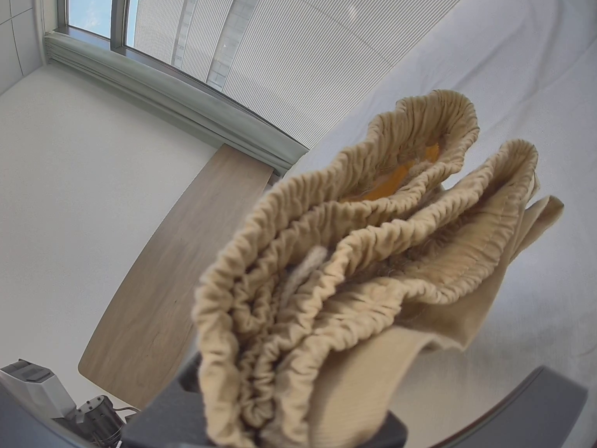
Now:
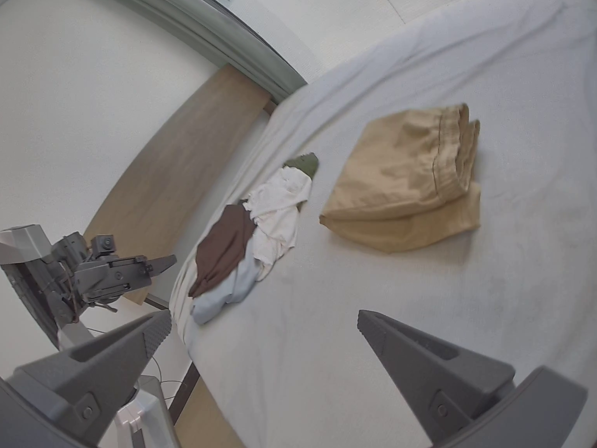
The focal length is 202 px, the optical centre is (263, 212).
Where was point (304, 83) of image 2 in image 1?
[306, 150]
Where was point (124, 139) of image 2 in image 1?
[124, 239]
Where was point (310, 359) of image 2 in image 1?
out of view
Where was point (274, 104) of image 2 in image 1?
[278, 176]
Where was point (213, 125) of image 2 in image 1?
[216, 213]
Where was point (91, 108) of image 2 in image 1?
[90, 206]
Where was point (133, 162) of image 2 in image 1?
[135, 264]
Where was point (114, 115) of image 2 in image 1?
[112, 213]
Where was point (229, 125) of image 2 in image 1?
[234, 211]
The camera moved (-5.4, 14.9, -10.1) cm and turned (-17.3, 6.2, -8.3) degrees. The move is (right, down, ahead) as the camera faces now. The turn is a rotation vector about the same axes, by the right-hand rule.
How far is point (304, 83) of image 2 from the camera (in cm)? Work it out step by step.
Match in image 1: (306, 150)
Lens distortion: too large to triangulate
Depth ~ 116.5 cm
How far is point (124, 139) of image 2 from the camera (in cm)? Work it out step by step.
Match in image 1: (124, 239)
Lens distortion: too large to triangulate
Depth ~ 89.0 cm
